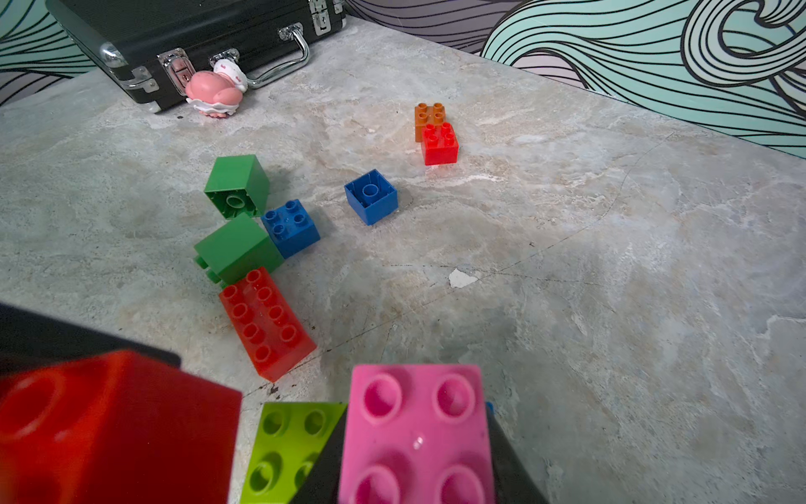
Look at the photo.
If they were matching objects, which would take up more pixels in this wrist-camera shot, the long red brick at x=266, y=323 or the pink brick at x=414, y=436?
the pink brick
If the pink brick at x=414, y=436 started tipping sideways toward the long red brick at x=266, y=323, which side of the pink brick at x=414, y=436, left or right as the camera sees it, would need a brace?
left
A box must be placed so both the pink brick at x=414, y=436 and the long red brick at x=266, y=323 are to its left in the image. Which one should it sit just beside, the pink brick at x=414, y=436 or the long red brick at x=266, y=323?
the pink brick
